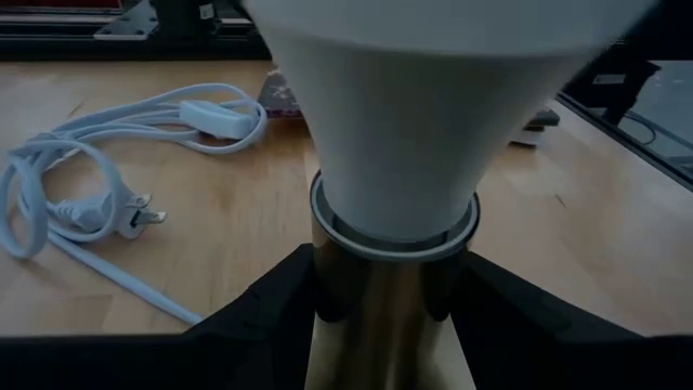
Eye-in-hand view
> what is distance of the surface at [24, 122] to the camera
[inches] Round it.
10 inches.
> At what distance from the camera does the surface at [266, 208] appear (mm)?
I'd estimate 195 millimeters.
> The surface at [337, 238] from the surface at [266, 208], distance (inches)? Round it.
roughly 5 inches
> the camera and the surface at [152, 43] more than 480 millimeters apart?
no
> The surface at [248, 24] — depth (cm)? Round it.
Estimated at 40 centimeters.
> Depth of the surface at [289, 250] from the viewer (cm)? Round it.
17 centimeters, roughly.
